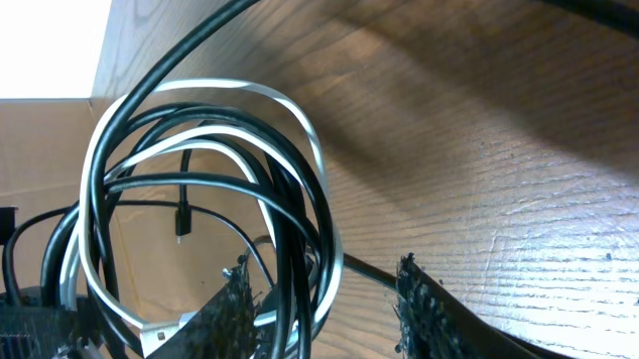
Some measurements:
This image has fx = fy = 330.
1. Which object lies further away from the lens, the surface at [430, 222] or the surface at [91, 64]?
the surface at [91, 64]
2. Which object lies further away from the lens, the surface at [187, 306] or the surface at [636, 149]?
the surface at [187, 306]
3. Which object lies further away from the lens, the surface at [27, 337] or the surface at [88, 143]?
the surface at [88, 143]
